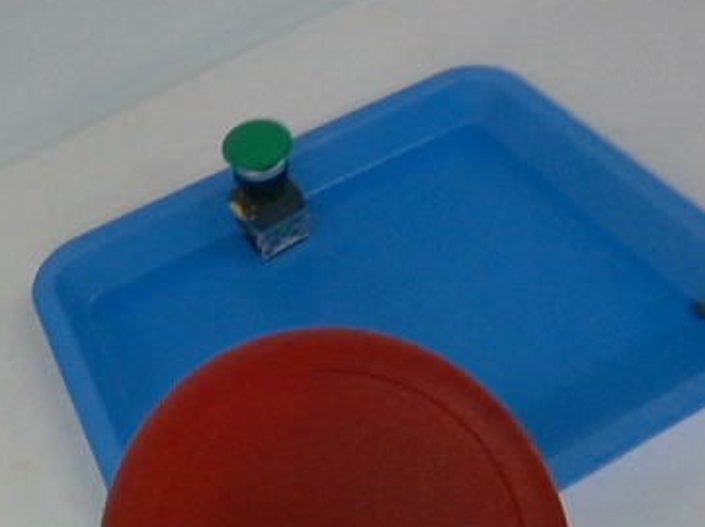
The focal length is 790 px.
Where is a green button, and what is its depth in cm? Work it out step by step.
Position in the image: (256, 147)
Edges: (223, 145), (291, 145)
Size in the image = 291 − 223 = 68 px
True size ≈ 3.7 cm
Distance from the camera = focal length × true size / size in the image = 790 × 3.7 / 68 = 43.0 cm
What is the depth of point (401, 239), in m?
0.462
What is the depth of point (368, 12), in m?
0.630
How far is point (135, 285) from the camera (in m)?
0.473
